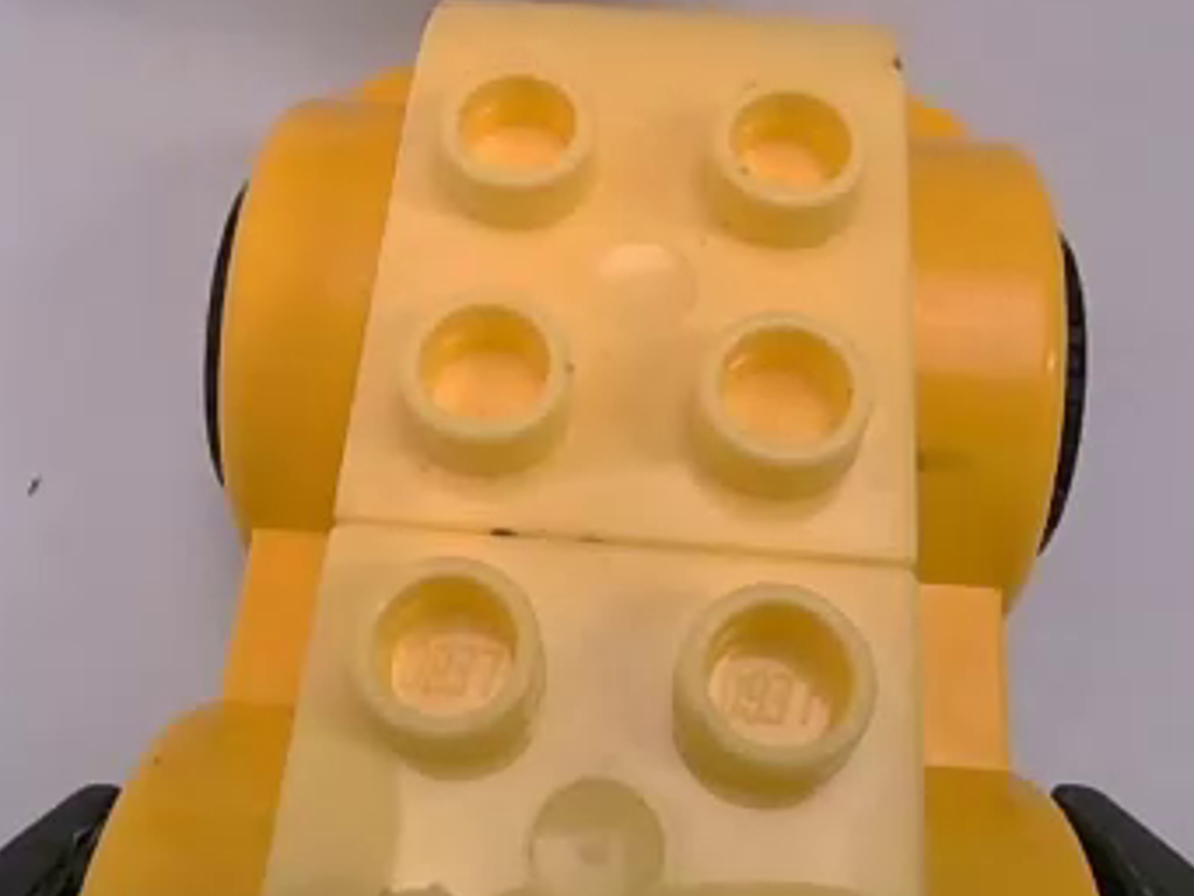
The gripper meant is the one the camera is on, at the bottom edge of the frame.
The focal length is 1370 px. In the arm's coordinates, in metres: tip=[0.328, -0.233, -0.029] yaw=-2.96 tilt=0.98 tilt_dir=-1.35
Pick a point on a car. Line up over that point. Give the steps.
Car: at (639, 362)
Going straight down, the gripper lands at: (569, 869)
Error right in the image ≈ 0.007 m
Error up in the image ≈ 0.023 m
Image right, in the arm's axes = (cos(yaw), sin(yaw)) = (cos(-2.96), sin(-2.96)) = (-0.984, -0.181)
Image up, in the arm's axes = (-sin(yaw), cos(yaw)) = (0.181, -0.984)
Move = error right · image right + error up · image up = 0.007 · (-0.984, -0.181) + 0.023 · (0.181, -0.984) = (-0.003, -0.024) m
New position = tip + move = (0.328, -0.233) + (-0.003, -0.024) = (0.325, -0.257) m
Distance to move = √((-0.003)² + (-0.024)²) = 0.024 m
Lined up before moving (within 0.02 m)? 0.024 ≥ 0.02, so no
